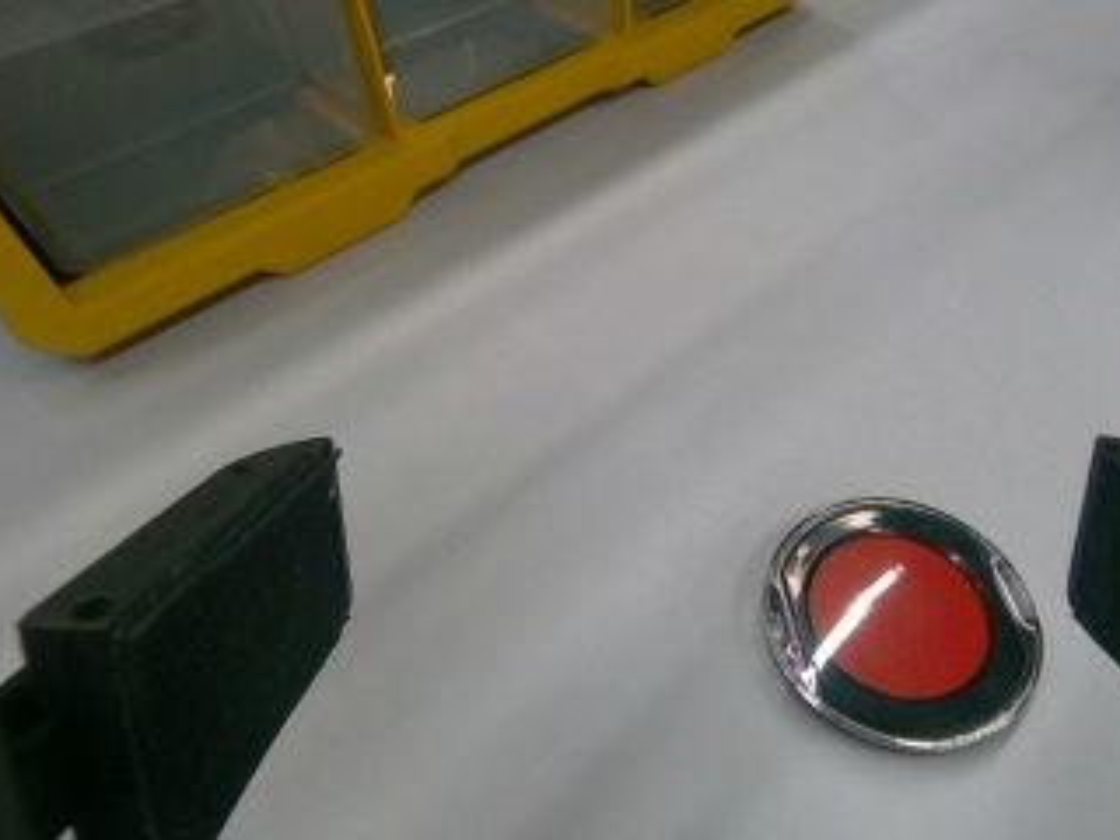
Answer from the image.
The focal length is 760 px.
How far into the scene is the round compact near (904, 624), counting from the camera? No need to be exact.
About 7 inches.
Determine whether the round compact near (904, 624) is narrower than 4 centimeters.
No.
